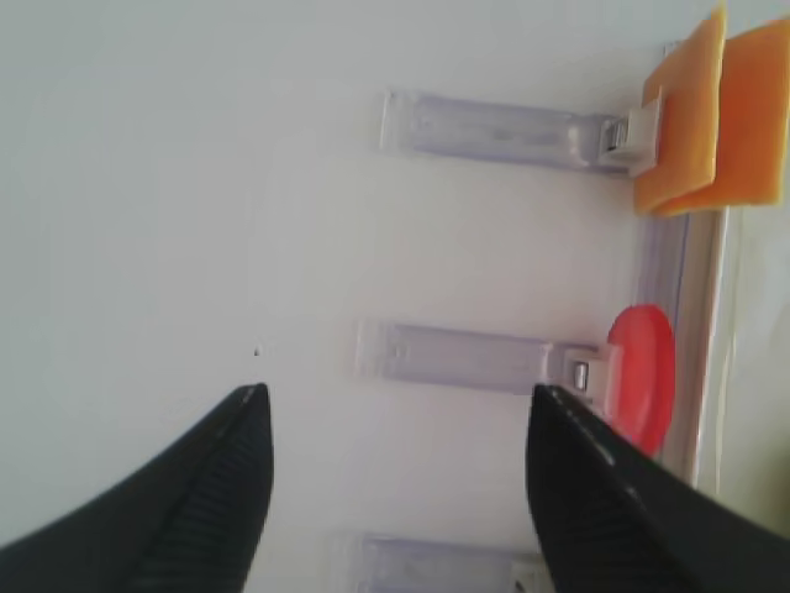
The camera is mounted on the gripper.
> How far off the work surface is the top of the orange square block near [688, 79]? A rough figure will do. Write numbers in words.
nine centimetres
